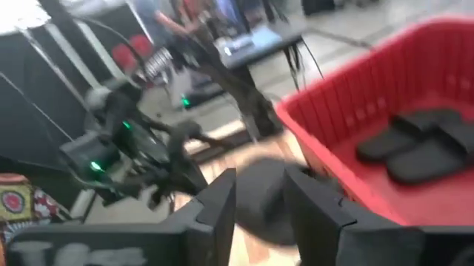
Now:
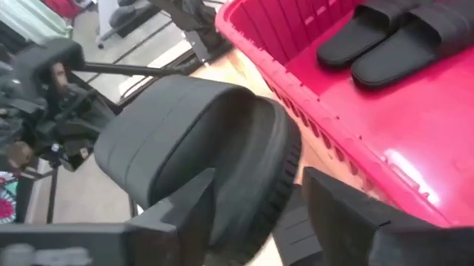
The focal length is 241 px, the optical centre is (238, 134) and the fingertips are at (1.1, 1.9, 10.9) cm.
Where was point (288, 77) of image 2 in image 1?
[335, 161]
